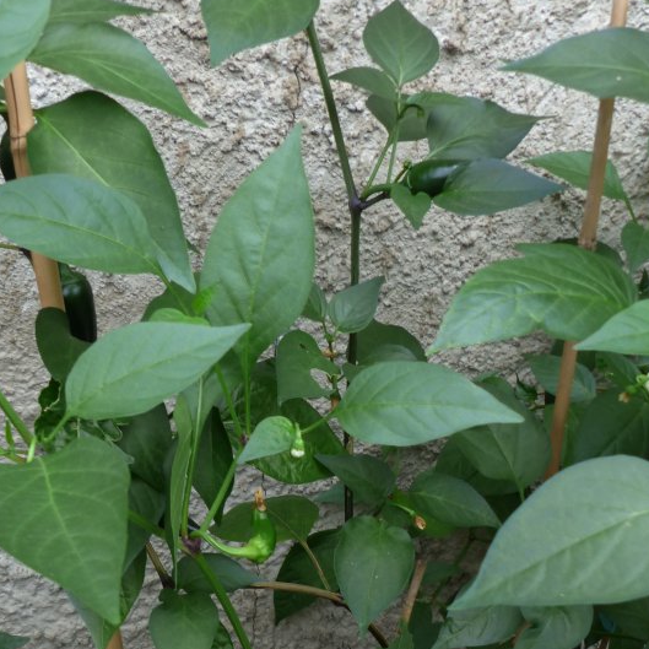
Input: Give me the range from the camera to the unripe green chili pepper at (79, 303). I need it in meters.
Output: 0.733 m.
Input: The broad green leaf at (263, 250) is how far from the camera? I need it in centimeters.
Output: 64.7 cm.
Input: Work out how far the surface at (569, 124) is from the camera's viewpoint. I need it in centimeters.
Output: 98.7 cm.
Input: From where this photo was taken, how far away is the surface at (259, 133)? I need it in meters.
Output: 0.973 m.
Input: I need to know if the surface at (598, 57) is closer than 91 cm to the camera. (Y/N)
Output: Y.
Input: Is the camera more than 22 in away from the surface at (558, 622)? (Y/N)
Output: Y.
